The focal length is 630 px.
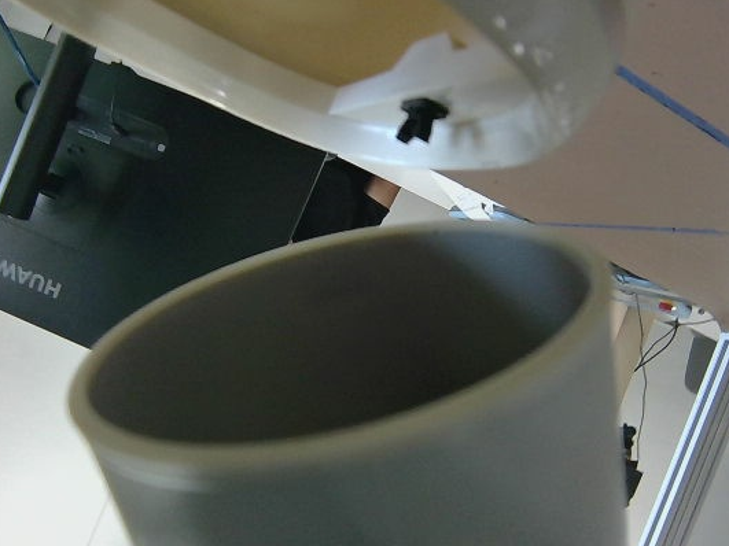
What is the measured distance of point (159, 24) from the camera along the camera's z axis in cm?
17.6

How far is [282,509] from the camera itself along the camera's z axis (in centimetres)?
7.5

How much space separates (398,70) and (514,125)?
3.9 centimetres

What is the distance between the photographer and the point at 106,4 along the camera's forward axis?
6.72 inches

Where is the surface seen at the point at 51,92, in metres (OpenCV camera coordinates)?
(-0.331, -0.191, 0.673)

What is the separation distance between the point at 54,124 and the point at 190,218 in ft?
0.56

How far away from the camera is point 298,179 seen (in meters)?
0.74

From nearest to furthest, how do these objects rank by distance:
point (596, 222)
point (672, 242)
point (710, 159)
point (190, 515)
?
point (190, 515) → point (710, 159) → point (672, 242) → point (596, 222)

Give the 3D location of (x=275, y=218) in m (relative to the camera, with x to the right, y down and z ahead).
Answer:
(-0.104, -0.063, 0.739)

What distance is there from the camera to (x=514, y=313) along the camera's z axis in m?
0.14

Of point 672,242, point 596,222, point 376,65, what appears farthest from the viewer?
point 596,222

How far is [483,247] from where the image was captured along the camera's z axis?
0.13 metres

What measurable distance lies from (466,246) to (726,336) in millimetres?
965

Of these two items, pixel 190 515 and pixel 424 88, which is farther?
pixel 424 88

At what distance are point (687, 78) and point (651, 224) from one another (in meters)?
0.32

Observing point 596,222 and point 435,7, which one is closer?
point 435,7

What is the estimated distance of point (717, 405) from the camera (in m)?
0.92

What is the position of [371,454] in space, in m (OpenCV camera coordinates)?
(0.001, 0.021, 0.074)

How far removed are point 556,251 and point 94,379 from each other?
0.09m

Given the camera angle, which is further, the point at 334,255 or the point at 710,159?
the point at 710,159

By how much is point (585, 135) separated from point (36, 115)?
0.55 meters

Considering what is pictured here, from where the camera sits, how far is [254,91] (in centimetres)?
18.4

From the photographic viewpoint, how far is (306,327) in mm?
145
